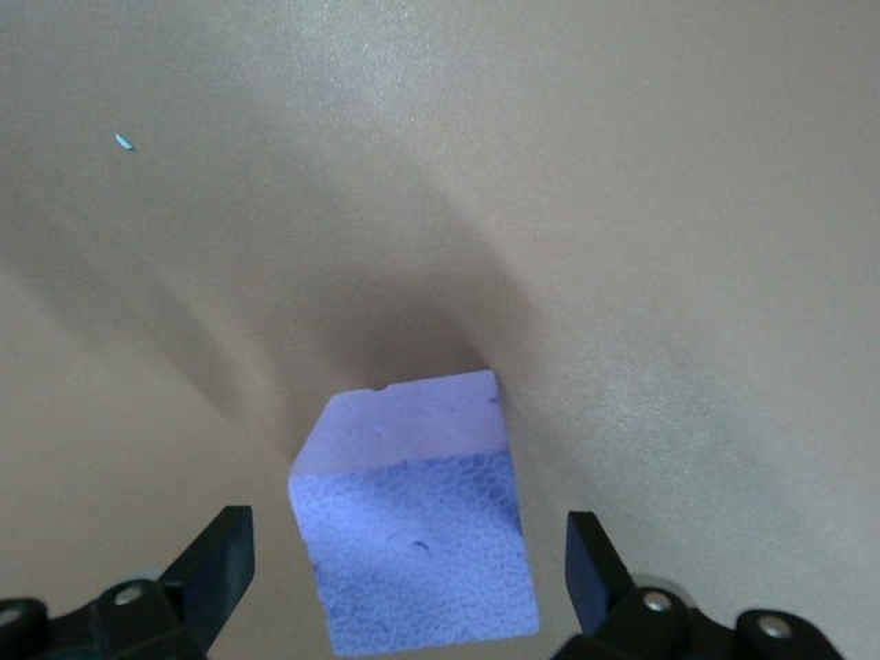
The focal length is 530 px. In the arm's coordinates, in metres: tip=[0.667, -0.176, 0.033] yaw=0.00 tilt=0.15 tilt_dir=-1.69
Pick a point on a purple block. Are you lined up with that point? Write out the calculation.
Purple block: at (404, 488)
Spot straight below the gripper: (410, 537)
Error right in the picture ≈ 0.001 m
Error up in the picture ≈ 0.028 m
Picture right, in the arm's axes = (cos(yaw), sin(yaw)) = (cos(0.00), sin(0.00)) = (1.000, 0.000)
Picture up, in the arm's axes = (-sin(yaw), cos(yaw)) = (0.000, 1.000)
Move = error right · picture right + error up · picture up = 0.001 · (1.000, 0.000) + 0.028 · (0.000, 1.000) = (0.001, 0.028) m
Goal = tip + move = (0.667, -0.176) + (0.001, 0.028) = (0.668, -0.148) m
Length of the move = √(0.001² + 0.028²) = 0.028 m
Lined up (within 0.02 m)? 0.028 ≥ 0.02, so no
